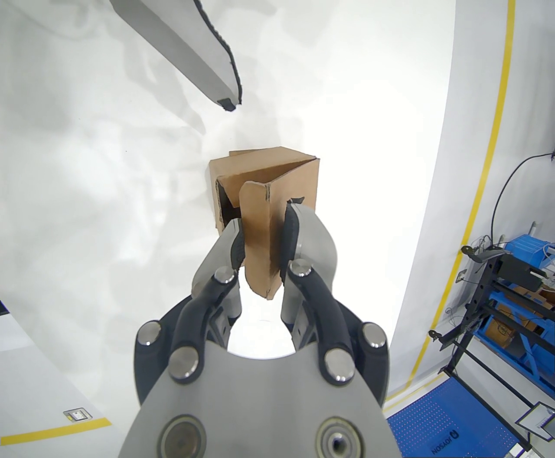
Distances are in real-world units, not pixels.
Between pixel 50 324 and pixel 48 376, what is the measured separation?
120.5cm

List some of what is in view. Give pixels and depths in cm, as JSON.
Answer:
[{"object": "carton", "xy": [277, 181], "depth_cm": 11.1}]

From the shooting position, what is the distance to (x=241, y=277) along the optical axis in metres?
0.29

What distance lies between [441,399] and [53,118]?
393.1 centimetres

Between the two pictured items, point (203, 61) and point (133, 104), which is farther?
point (133, 104)

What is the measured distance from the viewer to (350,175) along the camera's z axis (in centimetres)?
27.0

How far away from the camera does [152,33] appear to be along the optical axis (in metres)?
0.06

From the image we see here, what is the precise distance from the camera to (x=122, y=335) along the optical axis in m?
0.27

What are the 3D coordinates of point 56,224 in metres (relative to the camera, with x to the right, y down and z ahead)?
(-0.210, 0.004, 0.203)

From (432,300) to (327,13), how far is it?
91.02 inches

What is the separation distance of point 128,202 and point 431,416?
3.68 meters

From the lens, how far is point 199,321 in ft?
0.23

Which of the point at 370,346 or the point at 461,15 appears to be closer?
the point at 370,346

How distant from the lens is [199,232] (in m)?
0.25

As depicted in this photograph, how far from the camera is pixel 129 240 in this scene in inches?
8.99

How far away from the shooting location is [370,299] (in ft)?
1.27

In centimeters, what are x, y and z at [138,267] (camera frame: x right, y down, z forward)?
(-14.8, 5.4, 24.3)

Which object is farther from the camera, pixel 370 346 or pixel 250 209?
pixel 250 209
